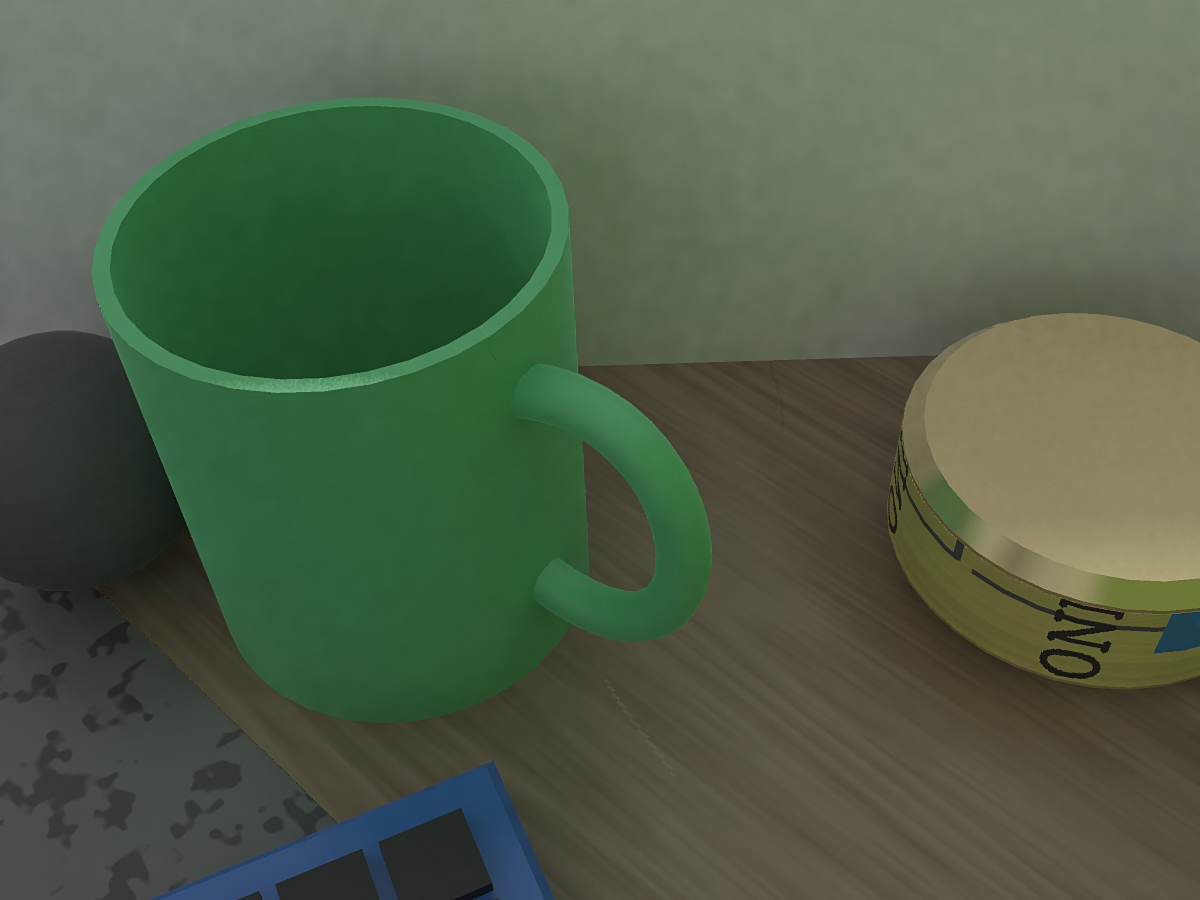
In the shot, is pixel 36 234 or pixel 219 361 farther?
pixel 36 234

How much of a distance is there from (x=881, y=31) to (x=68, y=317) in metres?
0.208

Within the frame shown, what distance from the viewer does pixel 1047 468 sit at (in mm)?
273

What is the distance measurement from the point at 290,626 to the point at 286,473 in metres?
0.047

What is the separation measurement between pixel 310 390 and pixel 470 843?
8.9 cm

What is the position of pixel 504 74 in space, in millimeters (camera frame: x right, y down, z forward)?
(-20, -81, 286)

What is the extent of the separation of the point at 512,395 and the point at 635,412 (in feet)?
0.072

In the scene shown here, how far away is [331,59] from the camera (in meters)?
0.283

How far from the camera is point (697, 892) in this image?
250 millimetres

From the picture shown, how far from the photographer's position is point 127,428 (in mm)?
273

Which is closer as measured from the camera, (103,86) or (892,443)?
(103,86)

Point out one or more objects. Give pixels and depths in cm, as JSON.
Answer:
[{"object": "ball", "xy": [77, 467], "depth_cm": 26.6}]

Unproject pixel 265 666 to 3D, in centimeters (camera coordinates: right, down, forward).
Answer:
(-7.0, 4.5, 27.7)

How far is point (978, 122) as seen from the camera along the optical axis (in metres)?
0.296

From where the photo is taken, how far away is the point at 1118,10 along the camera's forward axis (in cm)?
27.7

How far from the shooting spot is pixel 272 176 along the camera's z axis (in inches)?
10.53

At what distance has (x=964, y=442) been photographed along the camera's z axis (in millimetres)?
279

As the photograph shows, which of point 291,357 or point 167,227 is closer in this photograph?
point 167,227
